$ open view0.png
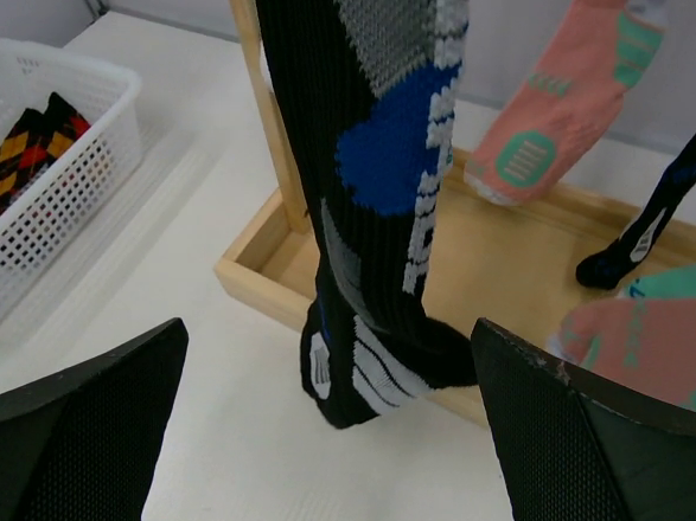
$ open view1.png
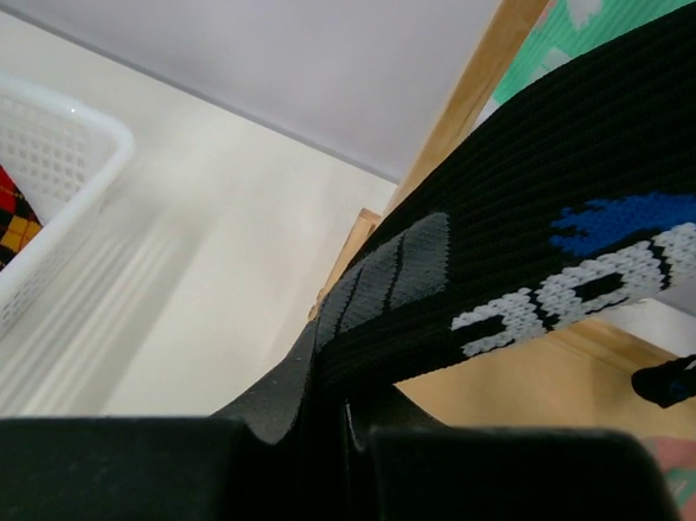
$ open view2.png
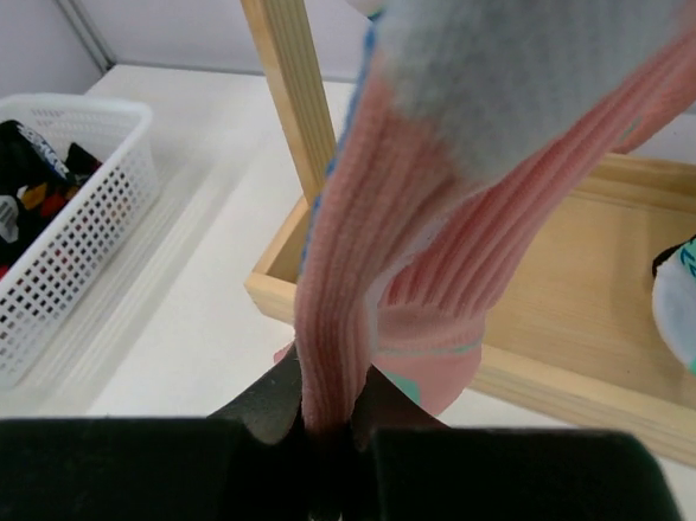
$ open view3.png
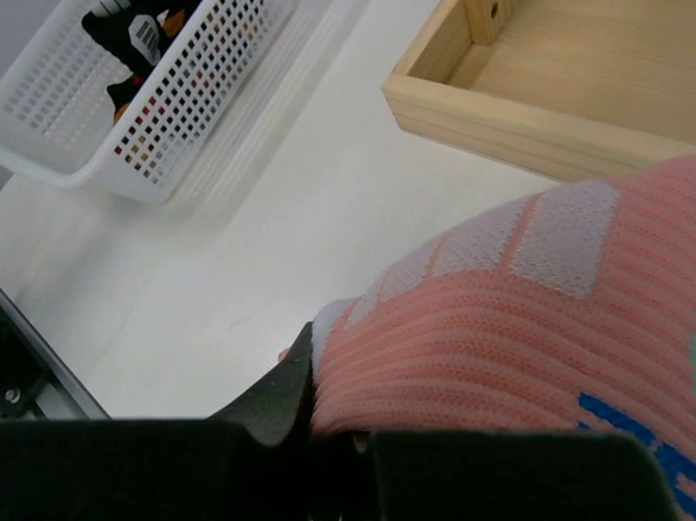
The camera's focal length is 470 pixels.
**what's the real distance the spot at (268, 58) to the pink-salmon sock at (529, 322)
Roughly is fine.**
The distance from the spot at (268, 58) to the pink-salmon sock at (529, 322) is 50 centimetres.

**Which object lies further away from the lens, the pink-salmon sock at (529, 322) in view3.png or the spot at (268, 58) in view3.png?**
As for the pink-salmon sock at (529, 322) in view3.png and the spot at (268, 58) in view3.png, the farther away is the spot at (268, 58) in view3.png.

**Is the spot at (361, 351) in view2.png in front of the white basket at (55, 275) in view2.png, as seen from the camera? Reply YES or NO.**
YES

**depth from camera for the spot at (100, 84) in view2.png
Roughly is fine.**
The spot at (100, 84) in view2.png is at a depth of 78 centimetres.

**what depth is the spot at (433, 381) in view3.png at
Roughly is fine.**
From where the picture was taken, the spot at (433, 381) in view3.png is about 7 centimetres away.

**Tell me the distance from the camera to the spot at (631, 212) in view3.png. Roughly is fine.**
Judging by eye, the spot at (631, 212) in view3.png is 8 centimetres from the camera.

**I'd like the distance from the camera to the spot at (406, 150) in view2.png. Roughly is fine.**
The spot at (406, 150) in view2.png appears at a camera distance of 7 centimetres.

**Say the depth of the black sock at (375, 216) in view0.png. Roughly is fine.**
From the lens, the black sock at (375, 216) in view0.png is about 11 centimetres away.

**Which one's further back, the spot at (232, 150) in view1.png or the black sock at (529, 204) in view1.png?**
Between the spot at (232, 150) in view1.png and the black sock at (529, 204) in view1.png, the greater distance from the camera belongs to the spot at (232, 150) in view1.png.

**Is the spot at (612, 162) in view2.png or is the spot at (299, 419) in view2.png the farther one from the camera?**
In terms of distance to the camera, between the spot at (612, 162) in view2.png and the spot at (299, 419) in view2.png the larger belongs to the spot at (612, 162) in view2.png.

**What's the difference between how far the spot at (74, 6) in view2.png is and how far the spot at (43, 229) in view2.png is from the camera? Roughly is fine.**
The spot at (74, 6) in view2.png sits deeper in the scene than the spot at (43, 229) in view2.png, by 22 centimetres.

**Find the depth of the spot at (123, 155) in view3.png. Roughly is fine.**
Measured from the camera, the spot at (123, 155) in view3.png is 39 centimetres away.

